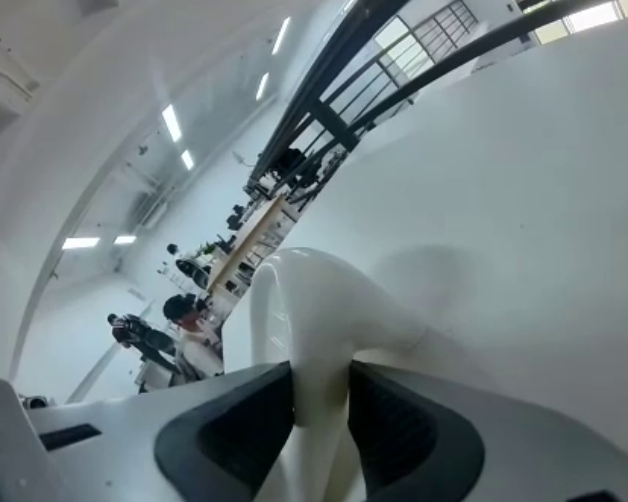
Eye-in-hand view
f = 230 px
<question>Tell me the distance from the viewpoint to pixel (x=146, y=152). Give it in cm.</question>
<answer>369.4 cm</answer>
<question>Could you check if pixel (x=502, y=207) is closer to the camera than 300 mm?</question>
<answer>yes</answer>
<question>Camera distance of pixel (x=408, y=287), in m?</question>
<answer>0.155 m</answer>
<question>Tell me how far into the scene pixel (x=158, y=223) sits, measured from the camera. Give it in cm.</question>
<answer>510.1 cm</answer>
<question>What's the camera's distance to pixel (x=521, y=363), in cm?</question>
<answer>7.4 cm</answer>
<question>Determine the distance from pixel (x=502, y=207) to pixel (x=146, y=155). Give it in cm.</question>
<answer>529.7 cm</answer>
